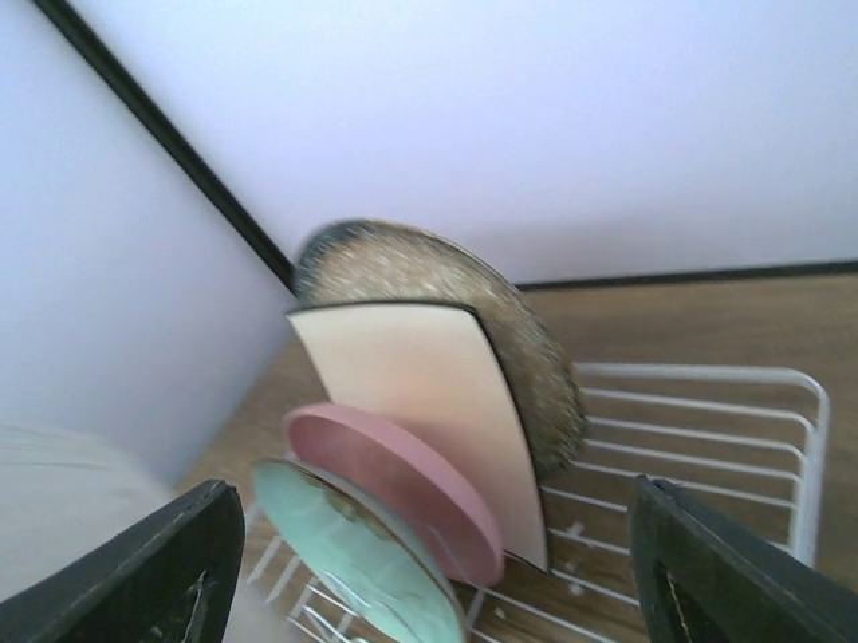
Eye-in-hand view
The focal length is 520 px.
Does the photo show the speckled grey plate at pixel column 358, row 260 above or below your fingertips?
above
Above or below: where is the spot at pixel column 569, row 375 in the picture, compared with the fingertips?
above
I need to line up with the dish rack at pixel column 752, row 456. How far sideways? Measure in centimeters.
24.3 cm right
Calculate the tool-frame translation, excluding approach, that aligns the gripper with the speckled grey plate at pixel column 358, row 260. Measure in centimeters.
5.9 cm left and 5.9 cm down
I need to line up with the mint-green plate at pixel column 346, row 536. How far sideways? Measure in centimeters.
6.1 cm left
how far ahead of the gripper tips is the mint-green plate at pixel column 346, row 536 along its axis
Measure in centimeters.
19.9 cm
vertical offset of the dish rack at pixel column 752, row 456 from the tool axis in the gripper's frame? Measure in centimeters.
18.8 cm down
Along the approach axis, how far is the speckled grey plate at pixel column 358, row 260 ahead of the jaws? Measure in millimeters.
318 mm
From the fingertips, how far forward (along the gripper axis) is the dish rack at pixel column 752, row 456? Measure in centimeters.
24.4 cm
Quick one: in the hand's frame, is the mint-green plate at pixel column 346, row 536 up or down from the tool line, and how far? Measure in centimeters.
22.5 cm down
